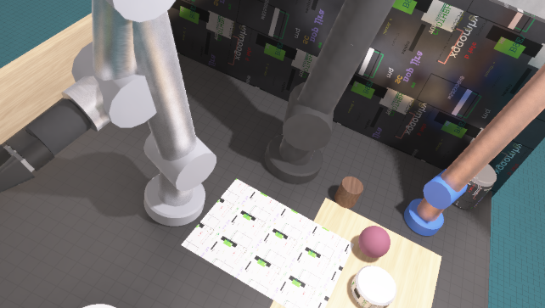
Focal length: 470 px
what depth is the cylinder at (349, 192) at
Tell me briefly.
Looks like 1035 mm.
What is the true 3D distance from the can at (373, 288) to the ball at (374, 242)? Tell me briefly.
My estimate is 94 mm.
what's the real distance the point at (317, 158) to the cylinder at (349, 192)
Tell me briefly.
126 mm or so.
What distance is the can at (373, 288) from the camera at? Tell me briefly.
Close to 903 mm.
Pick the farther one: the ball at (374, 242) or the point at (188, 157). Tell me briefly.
Looks like the ball at (374, 242).
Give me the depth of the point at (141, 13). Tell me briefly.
It's about 531 mm away.
